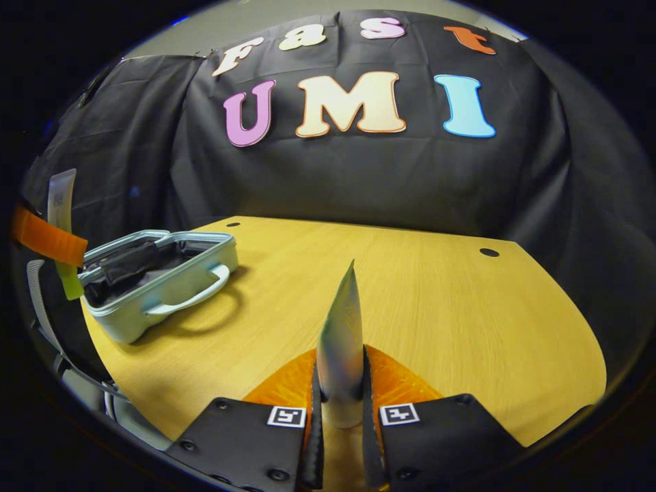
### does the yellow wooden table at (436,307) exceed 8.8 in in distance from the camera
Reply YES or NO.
YES

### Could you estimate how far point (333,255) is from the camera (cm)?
around 49.6 cm

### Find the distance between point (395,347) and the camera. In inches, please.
around 9.0 in

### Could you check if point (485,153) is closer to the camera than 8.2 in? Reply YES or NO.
NO

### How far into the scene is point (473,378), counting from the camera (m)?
around 0.158 m

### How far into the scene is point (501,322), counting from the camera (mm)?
around 231 mm

